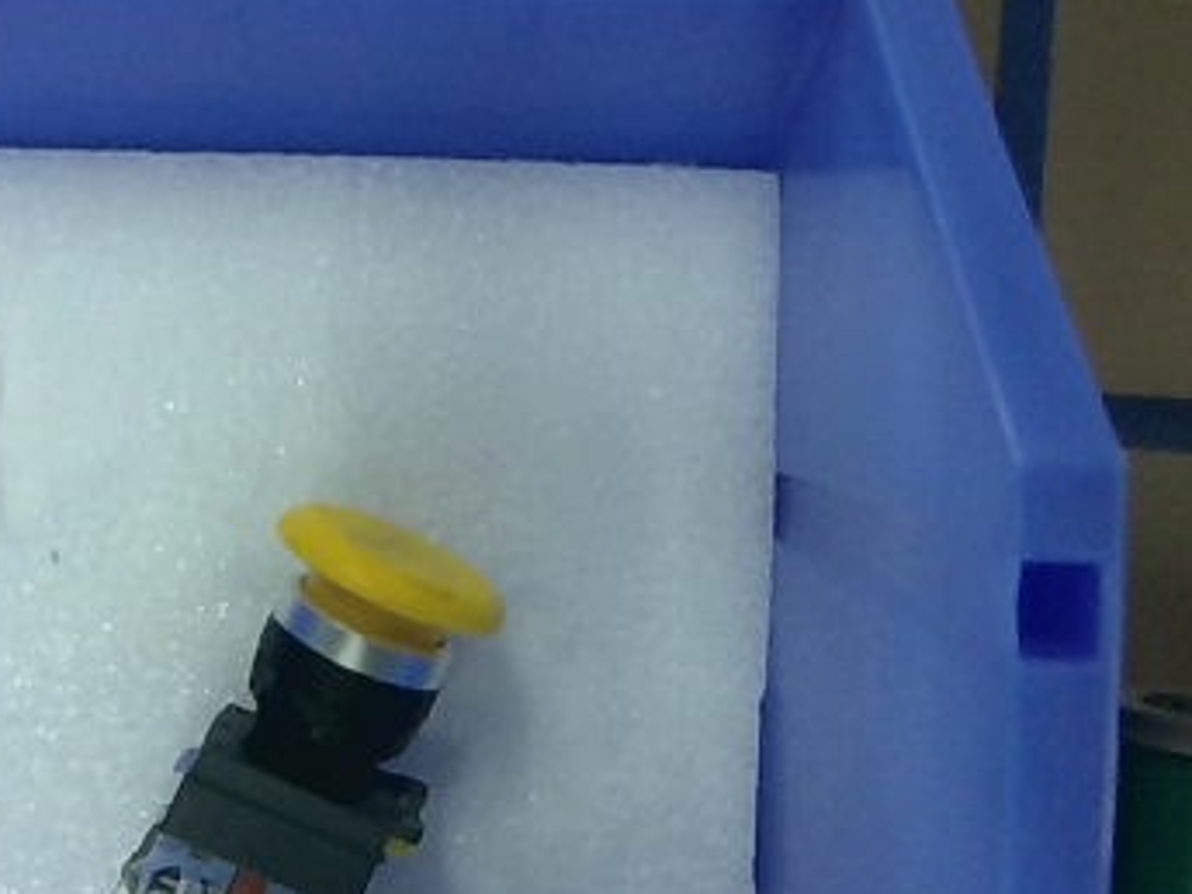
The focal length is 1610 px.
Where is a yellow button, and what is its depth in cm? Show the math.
Position in the image: (375, 563)
Endpoints: (283, 533), (496, 626)
Size in the image = sqrt((496 - 283)^2 + (626 - 533)^2) = 232 px
Real size: about 3.5 cm
Distance = focal length * real size / size in the image = 1610 * 3.5 / 232 = 24.3 cm
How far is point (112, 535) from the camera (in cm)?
27.0
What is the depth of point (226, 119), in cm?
26.1
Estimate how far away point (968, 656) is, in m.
0.177
